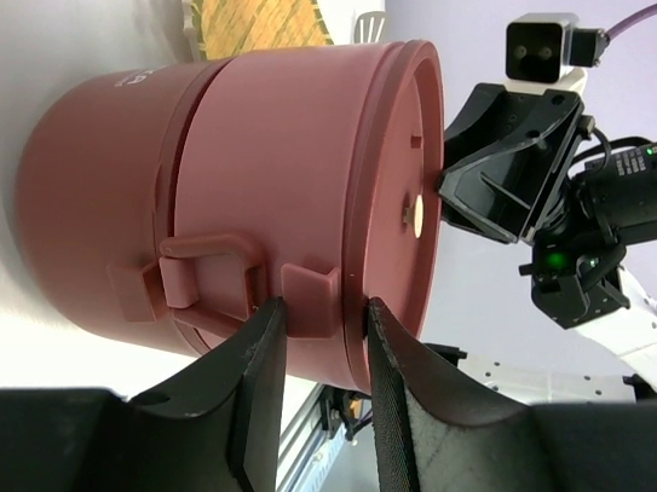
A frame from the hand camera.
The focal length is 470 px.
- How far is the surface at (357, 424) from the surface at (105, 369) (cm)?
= 45.8
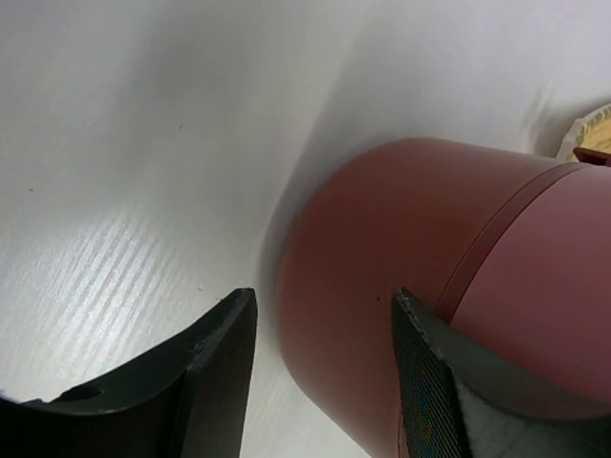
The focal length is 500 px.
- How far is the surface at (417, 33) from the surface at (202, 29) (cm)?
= 10.9
